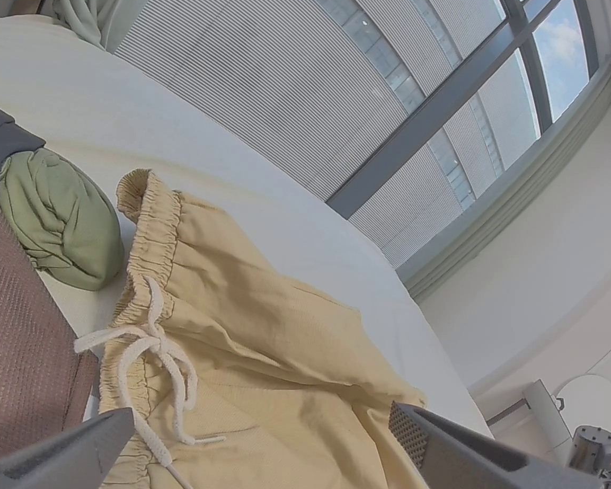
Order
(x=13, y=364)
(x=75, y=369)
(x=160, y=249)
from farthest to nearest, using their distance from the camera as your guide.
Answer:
(x=160, y=249) > (x=75, y=369) > (x=13, y=364)

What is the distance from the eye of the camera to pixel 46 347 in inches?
3.85

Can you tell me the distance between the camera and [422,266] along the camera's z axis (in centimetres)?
179.5

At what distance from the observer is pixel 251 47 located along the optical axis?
3.173 ft

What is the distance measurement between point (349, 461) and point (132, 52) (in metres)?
1.30

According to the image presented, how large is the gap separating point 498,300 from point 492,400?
0.85 m

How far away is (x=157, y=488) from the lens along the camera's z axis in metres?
0.09

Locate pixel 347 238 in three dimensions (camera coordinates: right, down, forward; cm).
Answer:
(16.9, -2.6, 110.3)

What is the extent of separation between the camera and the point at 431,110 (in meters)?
1.35

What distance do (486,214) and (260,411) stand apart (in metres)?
1.98

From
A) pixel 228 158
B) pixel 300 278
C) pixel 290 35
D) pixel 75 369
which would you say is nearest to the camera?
pixel 75 369

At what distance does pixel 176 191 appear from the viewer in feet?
0.68

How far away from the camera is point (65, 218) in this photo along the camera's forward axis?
0.490ft

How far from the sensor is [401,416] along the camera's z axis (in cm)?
8.8

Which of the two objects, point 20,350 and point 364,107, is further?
point 364,107

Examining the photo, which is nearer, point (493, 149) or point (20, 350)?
point (20, 350)

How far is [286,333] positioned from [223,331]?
48 mm

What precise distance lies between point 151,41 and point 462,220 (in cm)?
192.7

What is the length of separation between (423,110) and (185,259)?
5.145 ft

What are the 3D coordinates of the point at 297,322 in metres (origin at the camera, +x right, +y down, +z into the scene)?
(-0.005, 0.058, 0.200)

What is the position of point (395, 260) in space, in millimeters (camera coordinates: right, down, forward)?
(640, 104, 1937)

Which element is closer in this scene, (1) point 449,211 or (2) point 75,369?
(2) point 75,369

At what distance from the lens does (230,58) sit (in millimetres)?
966
